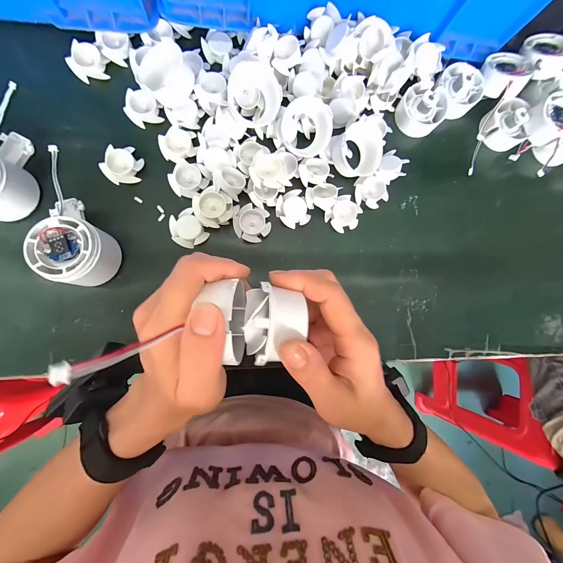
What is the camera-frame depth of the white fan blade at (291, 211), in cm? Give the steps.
Opposite edges: (289, 191), (302, 225)
Real span across the line of sight ≈ 4.2 cm
Span in pixels = √((302 − 289)² + (225 − 191)²) = 36 px
Focal length ≈ 260 px
Depth = focal length × real span ÷ span in pixels = 260 × 4.2 ÷ 36 = 30.3 cm
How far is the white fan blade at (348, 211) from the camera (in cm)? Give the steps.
Opposite edges: (343, 195), (343, 233)
Real span across the line of sight ≈ 4.4 cm
Span in pixels = 233 − 195 = 38 px
Depth = focal length × real span ÷ span in pixels = 260 × 4.4 ÷ 38 = 30.1 cm
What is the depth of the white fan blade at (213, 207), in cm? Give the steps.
Opposite edges: (212, 186), (212, 228)
Real span across the line of sight ≈ 4.5 cm
Span in pixels = 228 − 186 = 42 px
Depth = focal length × real span ÷ span in pixels = 260 × 4.5 ÷ 42 = 27.9 cm
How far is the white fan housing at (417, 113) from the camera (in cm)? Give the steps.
Opposite edges: (438, 88), (408, 136)
Real span across the line of sight ≈ 6.8 cm
Span in pixels = √((438 − 408)² + (136 − 88)²) = 57 px
Depth = focal length × real span ÷ span in pixels = 260 × 6.8 ÷ 57 = 31.0 cm
